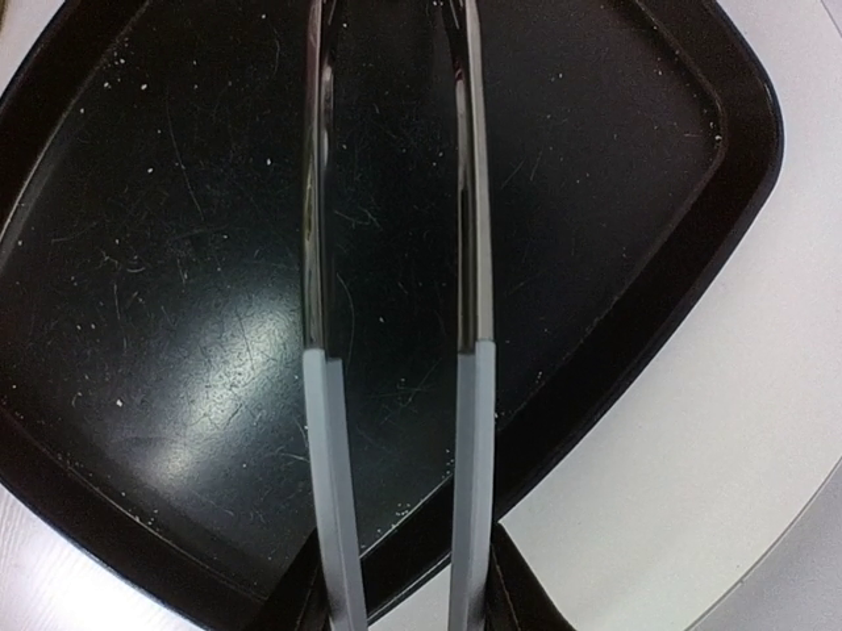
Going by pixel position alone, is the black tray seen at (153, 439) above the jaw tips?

yes

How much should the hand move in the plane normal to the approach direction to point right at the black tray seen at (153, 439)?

left: 10 cm; down: 3 cm

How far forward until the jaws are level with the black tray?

6 cm

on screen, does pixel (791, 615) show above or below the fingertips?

below

